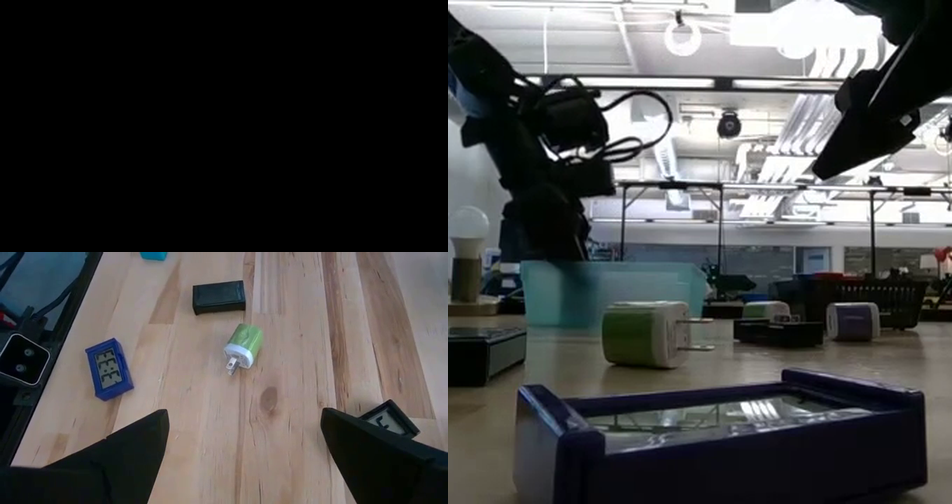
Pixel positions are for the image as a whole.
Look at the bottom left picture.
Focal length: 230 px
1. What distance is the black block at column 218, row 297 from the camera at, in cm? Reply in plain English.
The distance between the lens and the black block at column 218, row 297 is 26.6 centimeters.
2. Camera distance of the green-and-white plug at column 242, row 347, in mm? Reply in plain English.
Along the camera's viewing axis, the green-and-white plug at column 242, row 347 is 220 millimeters out.
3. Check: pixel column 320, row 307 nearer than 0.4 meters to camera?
Yep
